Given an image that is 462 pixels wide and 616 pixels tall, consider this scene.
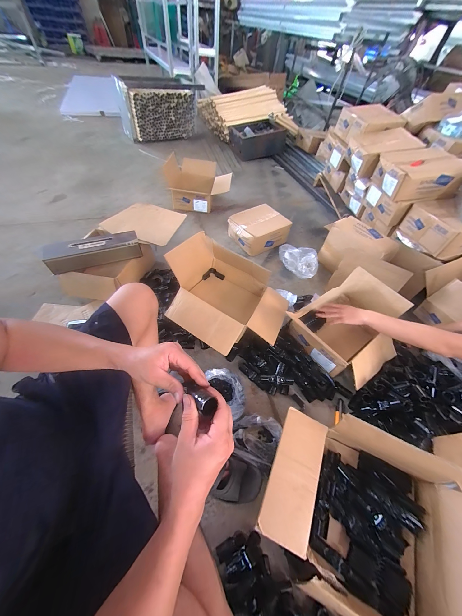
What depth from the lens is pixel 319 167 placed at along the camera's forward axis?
1972 millimetres

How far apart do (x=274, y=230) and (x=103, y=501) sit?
1299mm

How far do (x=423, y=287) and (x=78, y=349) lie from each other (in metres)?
1.478

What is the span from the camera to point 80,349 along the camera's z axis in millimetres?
384

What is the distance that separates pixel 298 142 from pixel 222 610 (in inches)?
119.82

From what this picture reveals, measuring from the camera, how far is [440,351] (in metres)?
0.649

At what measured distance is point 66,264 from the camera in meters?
0.950

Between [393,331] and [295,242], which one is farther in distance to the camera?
[295,242]

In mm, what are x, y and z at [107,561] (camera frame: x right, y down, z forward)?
(-202, 413, 336)

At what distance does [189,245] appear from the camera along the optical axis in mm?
897

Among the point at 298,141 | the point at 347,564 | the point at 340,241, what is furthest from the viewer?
the point at 298,141

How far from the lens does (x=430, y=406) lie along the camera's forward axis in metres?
0.730

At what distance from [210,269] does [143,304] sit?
1.691 ft

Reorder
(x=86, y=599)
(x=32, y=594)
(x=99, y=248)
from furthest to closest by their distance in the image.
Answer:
(x=99, y=248)
(x=86, y=599)
(x=32, y=594)

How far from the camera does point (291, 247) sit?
123.4 cm

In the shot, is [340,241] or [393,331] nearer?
[393,331]

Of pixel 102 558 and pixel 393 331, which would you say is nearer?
pixel 102 558

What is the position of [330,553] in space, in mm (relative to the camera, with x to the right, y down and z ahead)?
(258, 635, 534)

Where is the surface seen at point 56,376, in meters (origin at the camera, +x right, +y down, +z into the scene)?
(-0.410, 0.161, 0.484)

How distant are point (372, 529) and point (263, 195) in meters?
1.968

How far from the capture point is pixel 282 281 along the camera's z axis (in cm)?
117.1

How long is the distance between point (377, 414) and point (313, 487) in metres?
0.369

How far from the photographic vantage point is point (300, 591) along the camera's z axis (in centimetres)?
52.0
